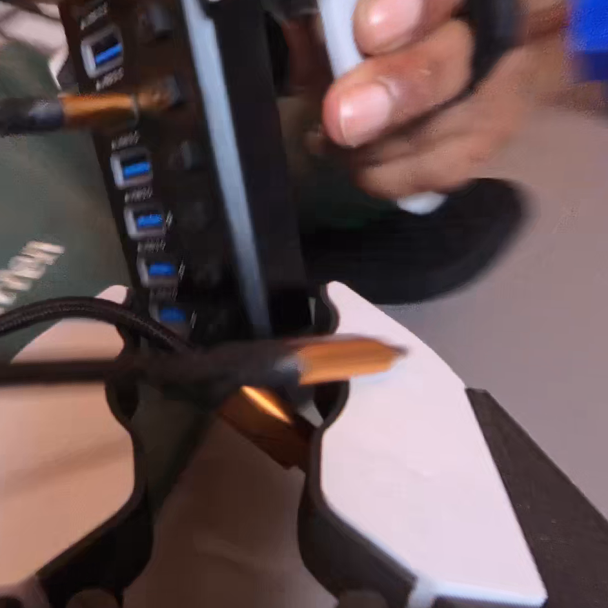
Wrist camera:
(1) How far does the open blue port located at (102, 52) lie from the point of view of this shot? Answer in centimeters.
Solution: 11.7
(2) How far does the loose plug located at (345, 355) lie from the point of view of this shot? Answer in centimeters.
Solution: 9.5
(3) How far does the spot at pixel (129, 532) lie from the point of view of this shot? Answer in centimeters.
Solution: 6.7
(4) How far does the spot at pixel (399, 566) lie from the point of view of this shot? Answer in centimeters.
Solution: 6.5
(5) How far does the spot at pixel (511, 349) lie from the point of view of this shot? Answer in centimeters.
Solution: 26.9
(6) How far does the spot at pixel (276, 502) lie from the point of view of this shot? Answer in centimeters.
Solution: 24.4
